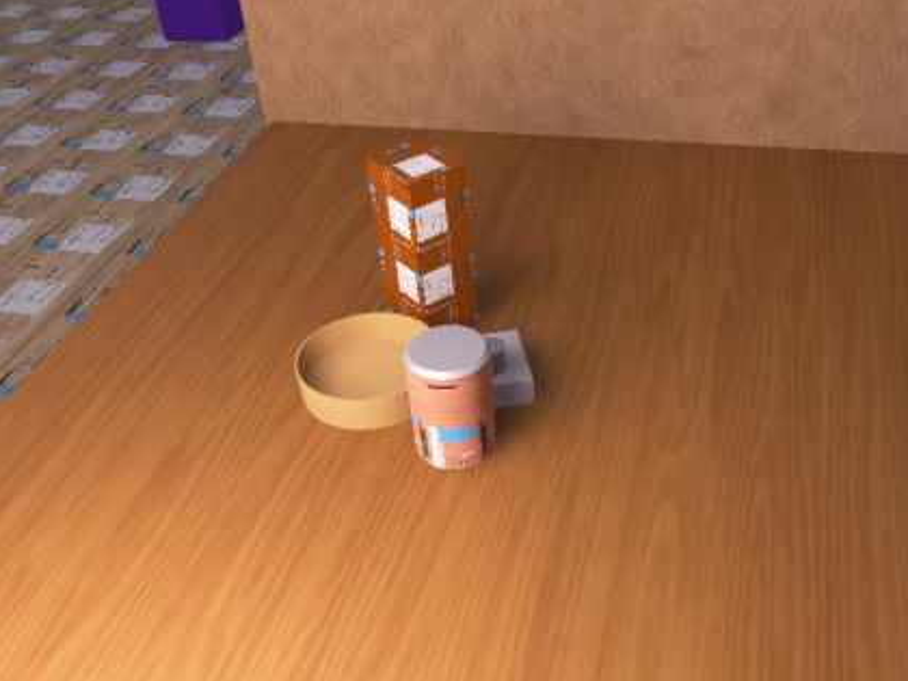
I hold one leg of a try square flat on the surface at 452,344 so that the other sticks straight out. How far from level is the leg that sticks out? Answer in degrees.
90
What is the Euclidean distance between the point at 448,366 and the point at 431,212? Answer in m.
0.193
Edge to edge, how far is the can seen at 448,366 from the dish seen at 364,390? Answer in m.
0.021
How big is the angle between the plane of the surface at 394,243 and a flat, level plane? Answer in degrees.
90
